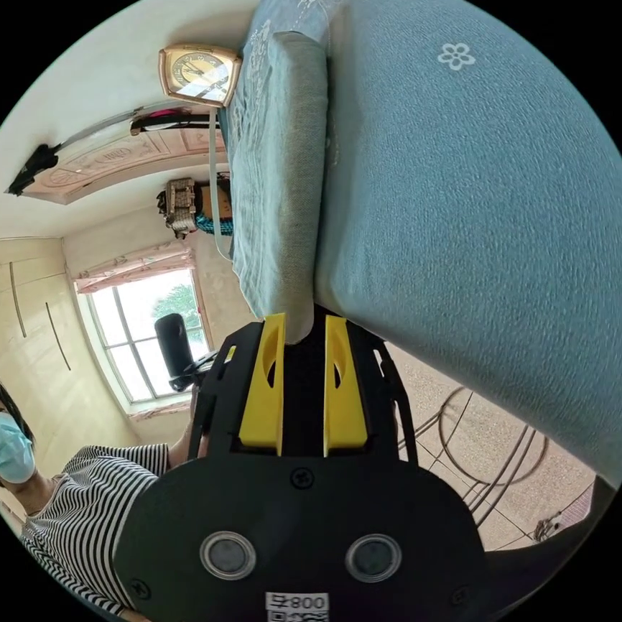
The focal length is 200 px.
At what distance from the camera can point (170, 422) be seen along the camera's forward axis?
10.386 feet

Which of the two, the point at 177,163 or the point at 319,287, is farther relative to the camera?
the point at 177,163

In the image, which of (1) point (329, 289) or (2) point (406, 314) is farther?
(1) point (329, 289)

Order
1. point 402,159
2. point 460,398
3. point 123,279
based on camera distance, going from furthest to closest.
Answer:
1. point 123,279
2. point 460,398
3. point 402,159

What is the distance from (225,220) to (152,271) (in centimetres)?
145.3

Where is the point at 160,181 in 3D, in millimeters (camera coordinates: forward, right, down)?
(1601, -1637, -1469)

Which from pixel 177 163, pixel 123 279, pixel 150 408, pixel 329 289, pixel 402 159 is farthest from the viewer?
pixel 150 408

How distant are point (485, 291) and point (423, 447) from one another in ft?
3.60

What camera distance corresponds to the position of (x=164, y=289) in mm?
2831

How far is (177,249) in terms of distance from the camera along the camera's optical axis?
2552mm

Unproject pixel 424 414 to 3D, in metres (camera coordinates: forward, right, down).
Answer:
(0.769, 0.524, 0.461)

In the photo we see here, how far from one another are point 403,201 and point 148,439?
17.688 feet

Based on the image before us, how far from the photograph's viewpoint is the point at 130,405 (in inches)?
116.50

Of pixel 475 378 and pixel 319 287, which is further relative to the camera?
pixel 319 287

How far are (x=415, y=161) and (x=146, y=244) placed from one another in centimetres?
352.2

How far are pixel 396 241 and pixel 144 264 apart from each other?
353.0cm

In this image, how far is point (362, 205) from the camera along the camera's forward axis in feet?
0.40

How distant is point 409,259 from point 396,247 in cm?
1.1

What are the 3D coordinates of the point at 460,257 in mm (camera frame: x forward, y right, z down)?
(74, 66, -24)

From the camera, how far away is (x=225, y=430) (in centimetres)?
5.7

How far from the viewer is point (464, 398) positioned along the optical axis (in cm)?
58.6

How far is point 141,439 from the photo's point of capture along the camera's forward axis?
9.461ft

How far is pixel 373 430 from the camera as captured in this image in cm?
6.0
